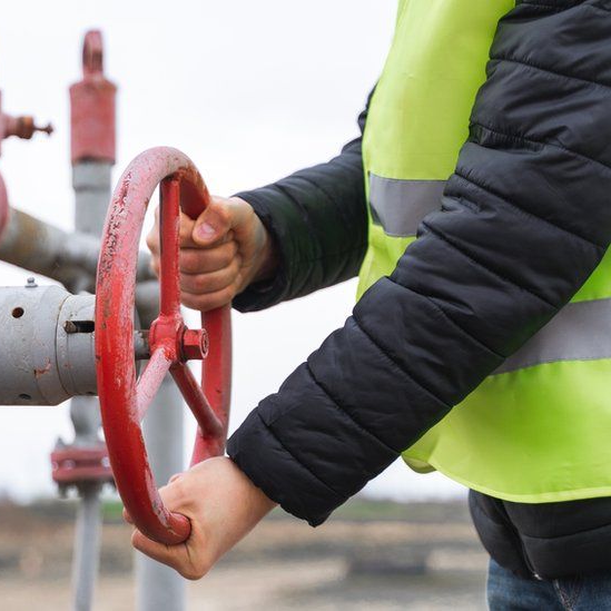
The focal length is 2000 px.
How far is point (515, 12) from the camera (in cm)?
175.6
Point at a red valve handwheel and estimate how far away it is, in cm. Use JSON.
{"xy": [161, 337], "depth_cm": 176.5}
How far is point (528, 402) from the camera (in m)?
1.799
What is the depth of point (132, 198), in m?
1.672
